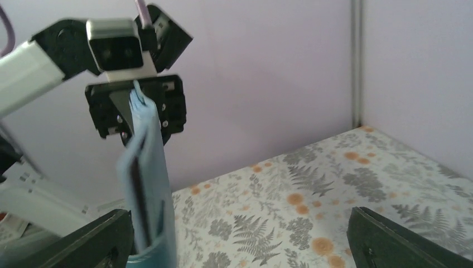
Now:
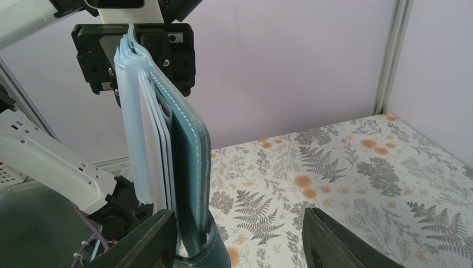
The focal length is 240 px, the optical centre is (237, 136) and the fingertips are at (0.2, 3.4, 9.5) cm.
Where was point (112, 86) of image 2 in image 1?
[117, 131]
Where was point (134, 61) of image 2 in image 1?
[145, 111]
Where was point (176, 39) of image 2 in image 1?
[169, 87]
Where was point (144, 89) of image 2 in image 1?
[147, 131]
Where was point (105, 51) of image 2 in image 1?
[115, 103]
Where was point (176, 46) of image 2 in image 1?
[169, 93]
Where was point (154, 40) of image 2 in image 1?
[152, 90]
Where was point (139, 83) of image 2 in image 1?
[148, 127]
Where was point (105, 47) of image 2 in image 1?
[114, 101]
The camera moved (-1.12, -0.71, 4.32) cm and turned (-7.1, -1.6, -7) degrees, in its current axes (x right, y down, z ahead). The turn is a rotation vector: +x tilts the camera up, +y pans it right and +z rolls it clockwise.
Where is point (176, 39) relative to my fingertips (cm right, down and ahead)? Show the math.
Match in image 1: (169, 87)
Lens distortion: small
With the camera's turn undone = (169, 87) rotated by (7.1, 1.6, 7) degrees = (182, 48)
Shift in y = 48 − 39 = 9 px, too small to triangulate
Depth by eye ≈ 22.0 cm
Right of the camera = (x − centre x) × depth / focal length = (176 − 237) × 22.0 / 240 = -5.6 cm
Down from the camera = (y − centre y) × depth / focal length = (39 − 136) × 22.0 / 240 = -8.9 cm
Offset = (right, down, depth) − fingertips = (-5.6, -8.9, 22.0) − (0.2, 3.4, 9.5) = (-5.8, -12.3, 12.5) cm
Between the fingers? no
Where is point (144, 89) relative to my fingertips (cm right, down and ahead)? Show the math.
Match in image 1: (147, 131)
Lens distortion: small, but the parallax is too slight for a reliable depth
Depth by eye ≈ 9.8 cm
Right of the camera = (x − centre x) × depth / focal length = (144 − 237) × 9.8 / 240 = -3.8 cm
Down from the camera = (y − centre y) × depth / focal length = (89 − 136) × 9.8 / 240 = -1.9 cm
Offset = (right, down, depth) − fingertips = (-3.8, -1.9, 9.8) − (0.2, 3.4, 9.5) = (-4.0, -5.3, 0.3) cm
Between the fingers? no
